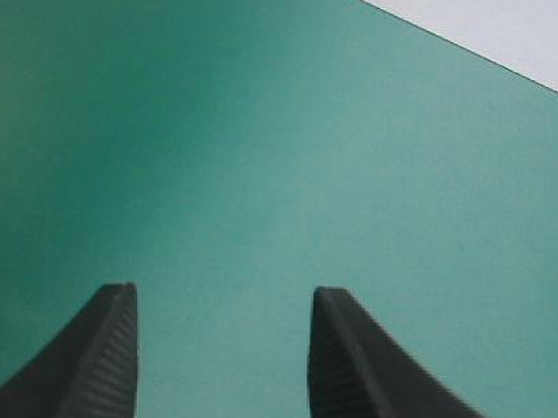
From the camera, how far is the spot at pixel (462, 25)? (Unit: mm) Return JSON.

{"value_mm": 1856}

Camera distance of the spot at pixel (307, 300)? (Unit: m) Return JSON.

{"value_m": 0.464}

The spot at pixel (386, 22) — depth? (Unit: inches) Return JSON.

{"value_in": 24.4}

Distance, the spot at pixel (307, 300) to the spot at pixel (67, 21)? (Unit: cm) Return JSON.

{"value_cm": 30.4}

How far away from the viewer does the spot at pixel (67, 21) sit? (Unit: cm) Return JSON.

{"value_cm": 54.2}

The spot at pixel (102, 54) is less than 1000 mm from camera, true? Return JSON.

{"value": true}

